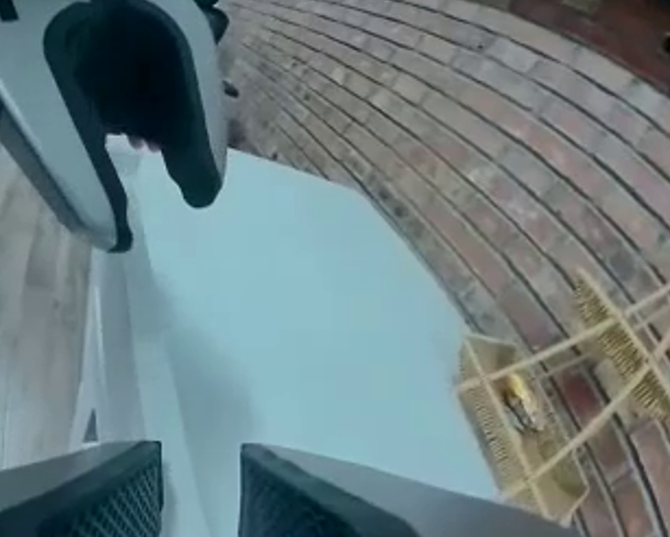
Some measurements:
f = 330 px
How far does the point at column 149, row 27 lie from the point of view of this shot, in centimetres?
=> 10.8 centimetres
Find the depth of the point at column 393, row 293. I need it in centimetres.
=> 54.9 centimetres
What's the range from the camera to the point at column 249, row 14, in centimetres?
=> 143.4 centimetres
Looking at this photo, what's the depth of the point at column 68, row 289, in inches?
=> 34.7 inches
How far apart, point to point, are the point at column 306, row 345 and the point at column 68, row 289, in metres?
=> 1.025 metres
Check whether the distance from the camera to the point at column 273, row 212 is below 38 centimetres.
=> no
